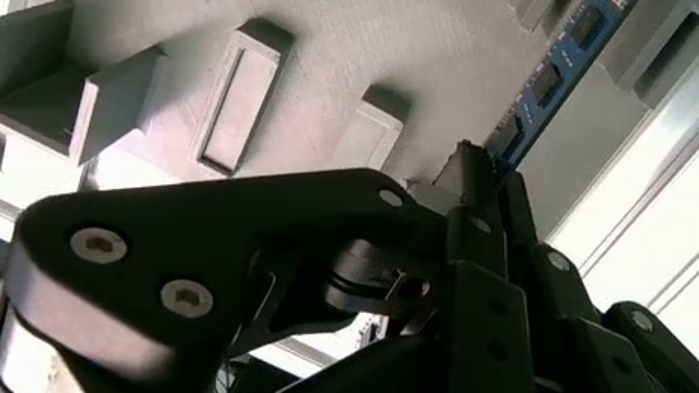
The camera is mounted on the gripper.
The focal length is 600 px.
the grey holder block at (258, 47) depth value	19.9 cm
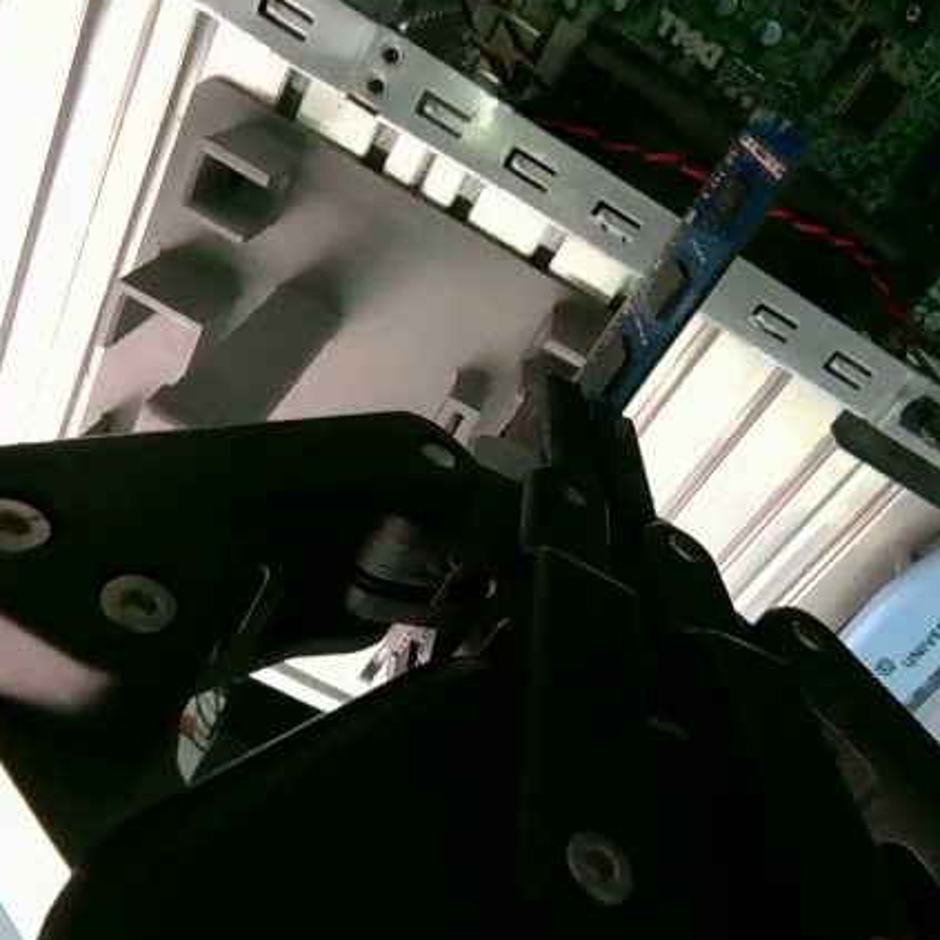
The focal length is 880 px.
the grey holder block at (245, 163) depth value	32.3 cm
